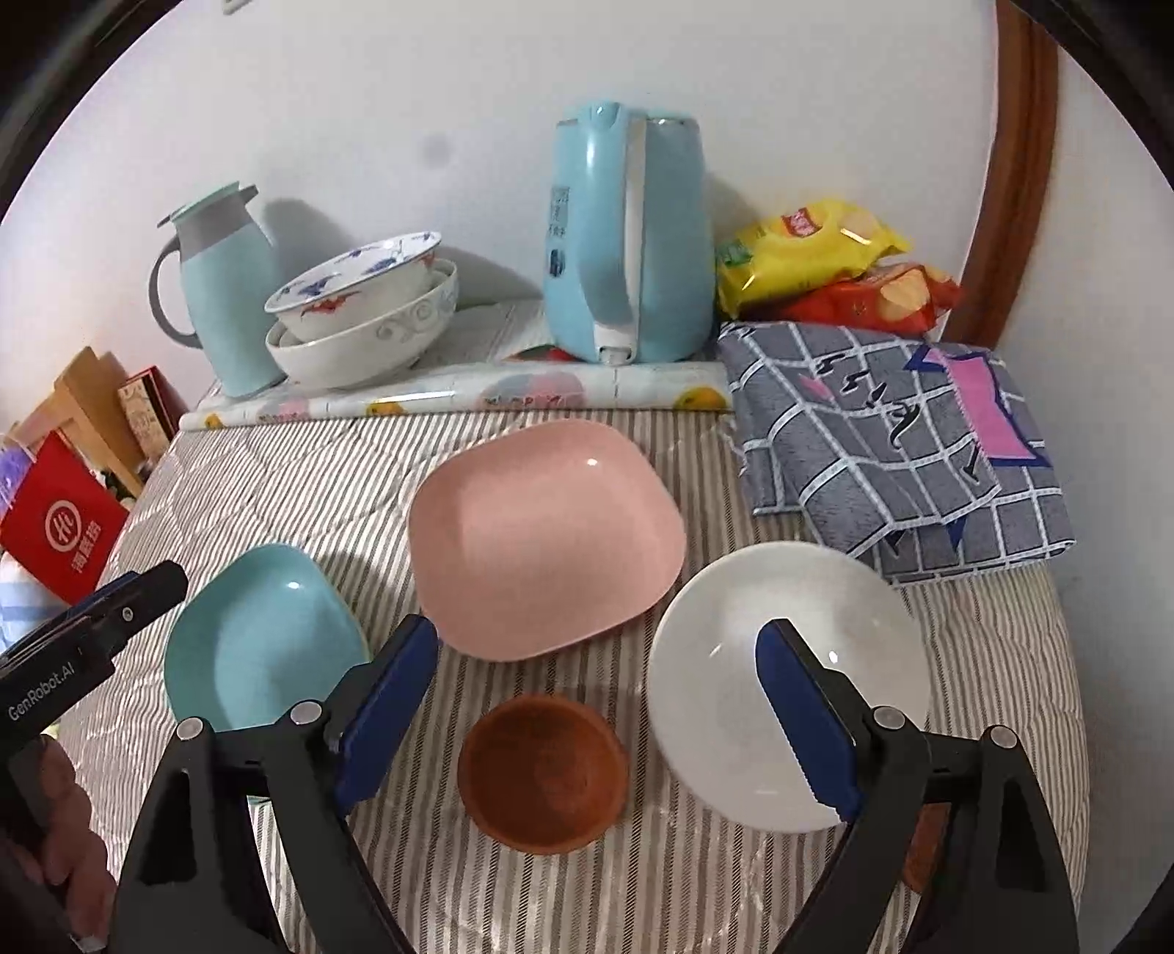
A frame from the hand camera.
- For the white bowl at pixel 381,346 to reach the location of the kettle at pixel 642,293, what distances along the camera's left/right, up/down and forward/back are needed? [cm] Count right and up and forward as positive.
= 20.0, 2.5, -1.6
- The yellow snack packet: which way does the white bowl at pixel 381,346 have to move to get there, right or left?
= right
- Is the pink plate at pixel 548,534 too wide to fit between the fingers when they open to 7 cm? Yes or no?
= Yes.
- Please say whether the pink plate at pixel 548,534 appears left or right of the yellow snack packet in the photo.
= left
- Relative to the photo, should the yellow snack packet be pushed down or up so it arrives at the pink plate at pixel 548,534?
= down
